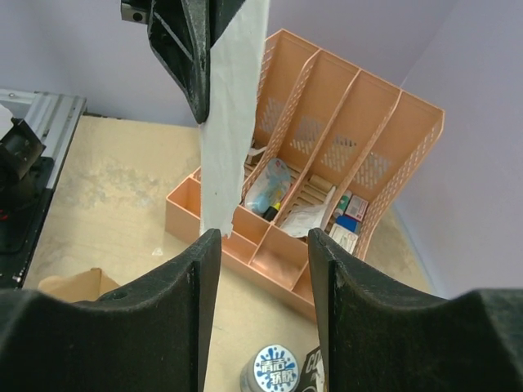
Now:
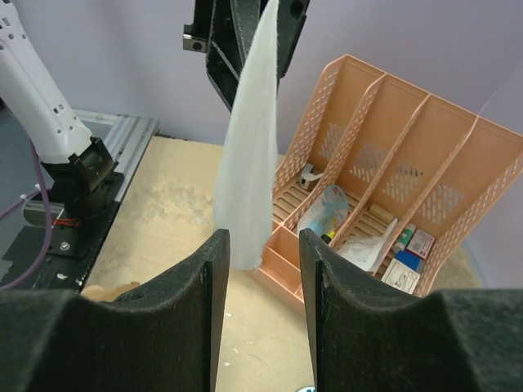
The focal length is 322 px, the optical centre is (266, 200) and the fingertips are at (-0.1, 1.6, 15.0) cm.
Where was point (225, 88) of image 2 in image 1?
[172, 62]
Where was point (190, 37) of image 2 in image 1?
[129, 6]
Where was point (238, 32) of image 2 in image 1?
[185, 5]
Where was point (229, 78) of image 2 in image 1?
[175, 52]
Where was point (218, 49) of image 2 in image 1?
[162, 21]
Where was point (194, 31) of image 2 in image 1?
[134, 1]
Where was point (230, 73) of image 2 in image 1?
[176, 46]
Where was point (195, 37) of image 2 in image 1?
[135, 7]
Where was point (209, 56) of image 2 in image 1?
[152, 28]
